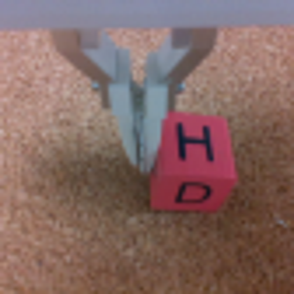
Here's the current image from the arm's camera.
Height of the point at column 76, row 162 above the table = 0.0 cm.
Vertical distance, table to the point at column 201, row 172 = 3.5 cm.
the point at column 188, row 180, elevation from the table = 3.1 cm.
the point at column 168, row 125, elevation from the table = 3.8 cm.
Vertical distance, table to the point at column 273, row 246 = 0.0 cm.
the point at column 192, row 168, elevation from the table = 3.5 cm.
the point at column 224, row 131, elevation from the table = 3.6 cm.
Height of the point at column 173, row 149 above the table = 3.7 cm.
